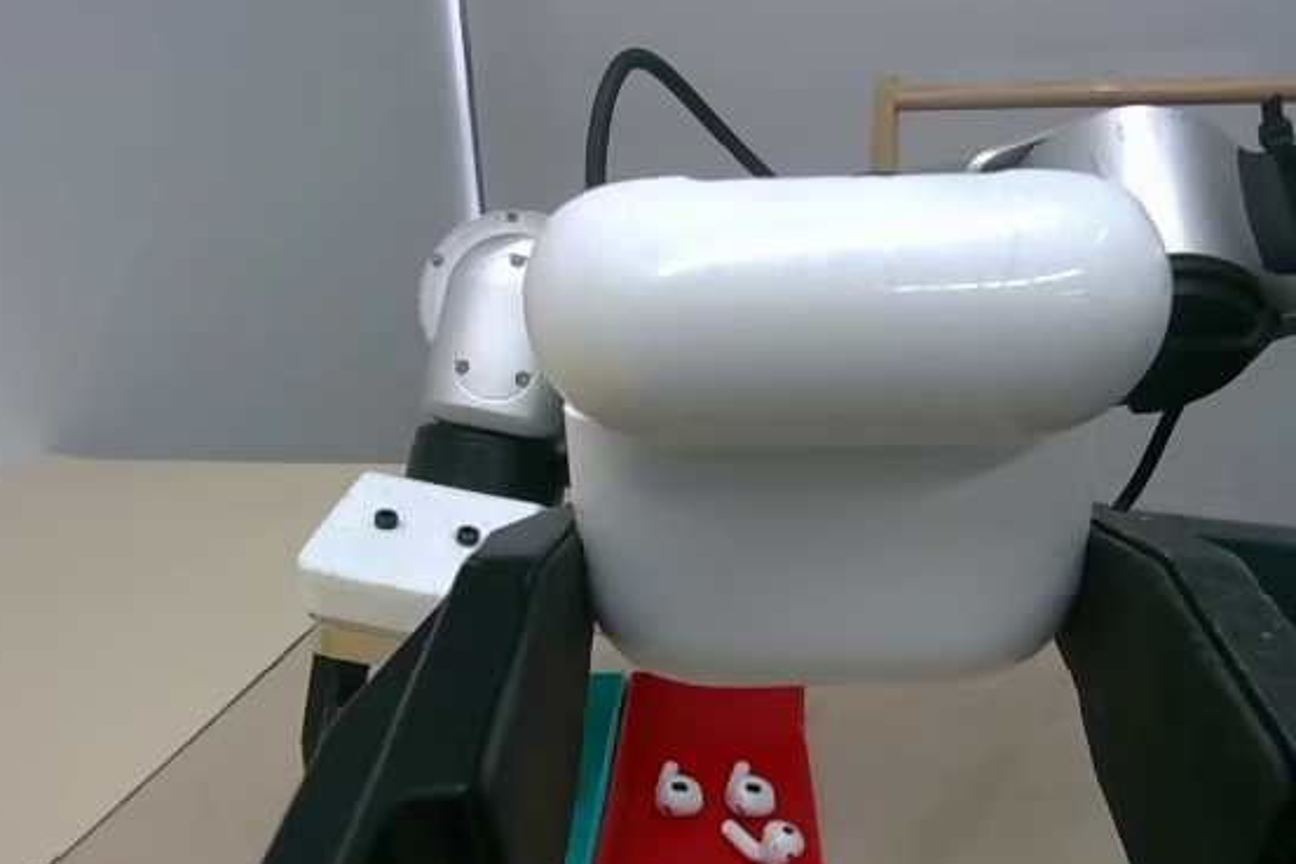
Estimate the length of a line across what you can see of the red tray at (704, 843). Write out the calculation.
True size ≈ 7.1 cm
Endpoints: (600, 838), (818, 850)
Size in the image = √((818 − 600)² + (850 − 838)²) = 218 px
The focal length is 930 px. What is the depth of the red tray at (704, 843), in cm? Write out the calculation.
Depth = focal length × true size ÷ size in the image = 930 × 7.1 ÷ 218 = 30.3 cm
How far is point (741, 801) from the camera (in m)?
0.317
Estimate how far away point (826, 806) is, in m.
0.328
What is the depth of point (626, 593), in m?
0.092
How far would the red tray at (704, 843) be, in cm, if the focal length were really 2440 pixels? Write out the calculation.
Depth = focal length × true size ÷ size in the image = 2440 × 7.1 ÷ 218 = 79.5 cm
